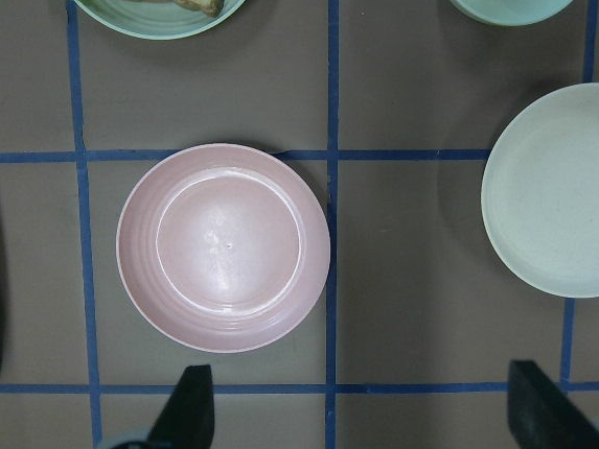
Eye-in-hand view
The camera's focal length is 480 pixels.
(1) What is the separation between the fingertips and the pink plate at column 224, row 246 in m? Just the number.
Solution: 0.341
